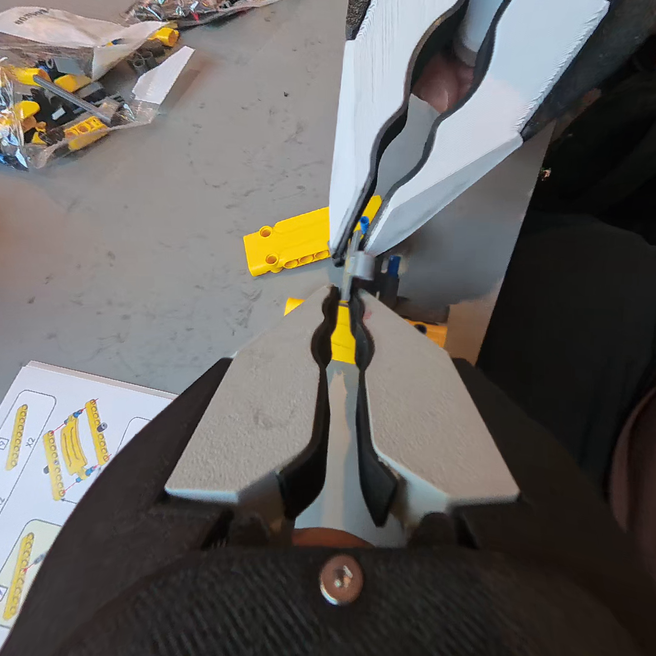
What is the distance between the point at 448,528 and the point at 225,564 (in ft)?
0.113

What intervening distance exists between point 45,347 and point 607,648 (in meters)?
0.219

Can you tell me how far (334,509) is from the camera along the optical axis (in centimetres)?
14.9

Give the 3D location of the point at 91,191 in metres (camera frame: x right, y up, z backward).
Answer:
(-0.133, 0.077, -0.213)

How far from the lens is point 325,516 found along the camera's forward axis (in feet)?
0.487

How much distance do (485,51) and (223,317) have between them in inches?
5.74

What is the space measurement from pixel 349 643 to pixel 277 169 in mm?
215

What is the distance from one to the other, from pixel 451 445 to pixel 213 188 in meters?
0.194

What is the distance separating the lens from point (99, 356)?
0.178 meters

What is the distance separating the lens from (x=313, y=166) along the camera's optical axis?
0.696 ft

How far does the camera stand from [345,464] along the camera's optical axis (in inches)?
6.10

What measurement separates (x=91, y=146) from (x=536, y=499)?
10.93 inches

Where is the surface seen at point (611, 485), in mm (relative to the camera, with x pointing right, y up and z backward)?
(180, -100, -224)

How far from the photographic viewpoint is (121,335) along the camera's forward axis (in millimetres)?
181

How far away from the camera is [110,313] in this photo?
0.608ft

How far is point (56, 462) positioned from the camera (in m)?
0.160

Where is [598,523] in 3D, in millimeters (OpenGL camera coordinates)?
(45, -32, -58)

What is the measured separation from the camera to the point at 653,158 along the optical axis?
0.560m
